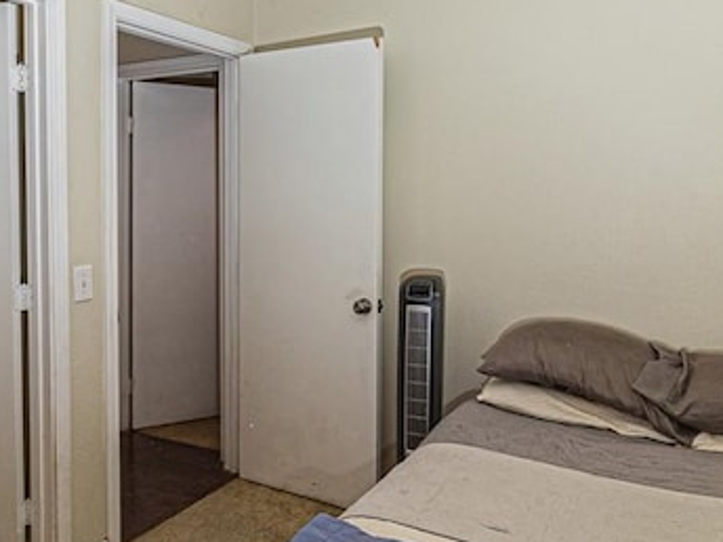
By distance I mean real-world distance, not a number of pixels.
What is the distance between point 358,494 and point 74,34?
7.25ft

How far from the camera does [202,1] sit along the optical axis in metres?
2.82

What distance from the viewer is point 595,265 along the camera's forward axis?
255 cm

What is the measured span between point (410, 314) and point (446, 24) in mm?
1295

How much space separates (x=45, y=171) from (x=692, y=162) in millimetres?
2356

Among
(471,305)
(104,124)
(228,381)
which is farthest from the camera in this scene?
(228,381)

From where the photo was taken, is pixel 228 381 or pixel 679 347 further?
pixel 228 381

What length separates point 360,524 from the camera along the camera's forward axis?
1.56 metres

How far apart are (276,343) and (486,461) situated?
4.75 ft

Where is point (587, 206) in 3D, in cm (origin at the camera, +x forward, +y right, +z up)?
(254, 92, 27)

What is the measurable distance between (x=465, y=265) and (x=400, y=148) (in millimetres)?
624

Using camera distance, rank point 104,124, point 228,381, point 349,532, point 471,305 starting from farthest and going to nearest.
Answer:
1. point 228,381
2. point 471,305
3. point 104,124
4. point 349,532

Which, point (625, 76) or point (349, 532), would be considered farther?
point (625, 76)

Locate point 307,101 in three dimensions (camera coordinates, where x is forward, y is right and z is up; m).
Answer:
(2.87, -0.25, 0.78)

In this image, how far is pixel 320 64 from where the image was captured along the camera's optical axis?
9.20 ft

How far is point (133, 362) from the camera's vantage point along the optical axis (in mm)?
3958

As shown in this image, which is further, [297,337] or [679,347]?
[297,337]

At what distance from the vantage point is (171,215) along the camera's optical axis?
3952mm

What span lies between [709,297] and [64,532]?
250cm

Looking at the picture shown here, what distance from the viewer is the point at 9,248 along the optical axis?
227 centimetres

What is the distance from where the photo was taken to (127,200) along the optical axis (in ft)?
12.5

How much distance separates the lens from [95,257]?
95.8 inches

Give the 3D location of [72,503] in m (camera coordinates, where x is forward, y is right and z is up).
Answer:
(2.45, -1.05, -0.83)
